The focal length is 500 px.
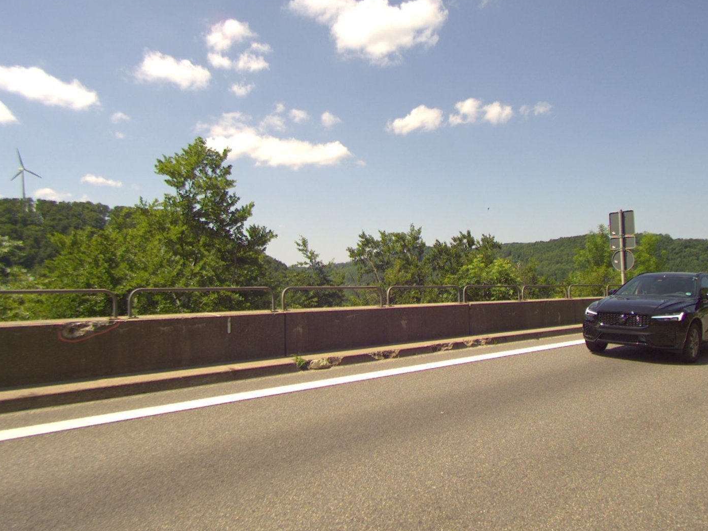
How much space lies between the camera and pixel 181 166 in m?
13.5

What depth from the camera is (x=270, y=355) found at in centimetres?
813

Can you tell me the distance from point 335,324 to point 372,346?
87cm

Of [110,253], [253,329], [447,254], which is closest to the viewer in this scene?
[253,329]

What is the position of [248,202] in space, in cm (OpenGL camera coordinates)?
(-313, 180, -1498)

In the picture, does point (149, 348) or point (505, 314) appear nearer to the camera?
point (149, 348)

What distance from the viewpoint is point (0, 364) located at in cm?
584

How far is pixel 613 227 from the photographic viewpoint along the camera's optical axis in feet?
59.4

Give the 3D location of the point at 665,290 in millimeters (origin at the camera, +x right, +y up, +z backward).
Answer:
(6926, -530, -11154)

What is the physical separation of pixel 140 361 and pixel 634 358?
27.7 feet

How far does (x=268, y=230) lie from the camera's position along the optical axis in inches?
626

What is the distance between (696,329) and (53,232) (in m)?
15.9

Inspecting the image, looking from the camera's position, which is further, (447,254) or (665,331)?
(447,254)

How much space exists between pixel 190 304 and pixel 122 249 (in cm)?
269

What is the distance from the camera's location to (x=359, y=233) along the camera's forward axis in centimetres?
2151

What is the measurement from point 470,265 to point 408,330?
9.55 m

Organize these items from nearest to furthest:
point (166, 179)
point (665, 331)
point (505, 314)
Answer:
point (665, 331), point (505, 314), point (166, 179)

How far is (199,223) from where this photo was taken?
15.0m

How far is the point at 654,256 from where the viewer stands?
114 feet

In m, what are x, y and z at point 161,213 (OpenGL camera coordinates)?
(-6.20, 1.61, -16.28)

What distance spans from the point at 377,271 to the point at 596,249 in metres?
21.2

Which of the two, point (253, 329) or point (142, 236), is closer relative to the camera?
point (253, 329)

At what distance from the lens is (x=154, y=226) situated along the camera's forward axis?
16497 millimetres
